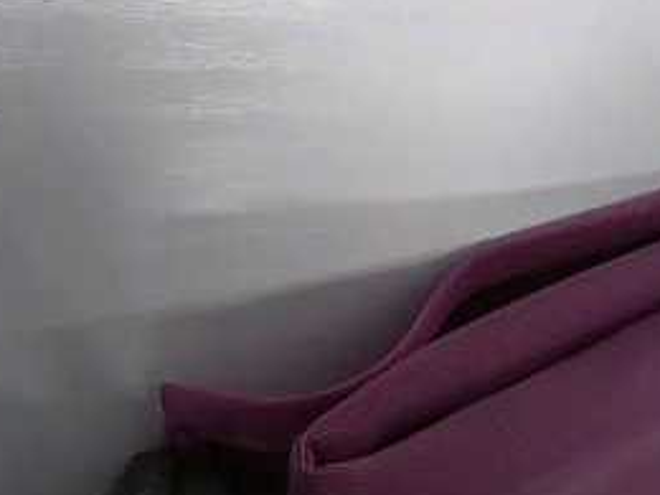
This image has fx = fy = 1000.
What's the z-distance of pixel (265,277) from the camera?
That's 0.145 meters.
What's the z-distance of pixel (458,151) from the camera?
That's 0.162 meters.
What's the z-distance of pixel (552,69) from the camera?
That's 0.169 meters.
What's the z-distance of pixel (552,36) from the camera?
That's 0.166 meters.
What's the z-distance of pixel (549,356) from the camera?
That's 0.178 meters.
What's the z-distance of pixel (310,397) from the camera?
That's 0.149 meters.
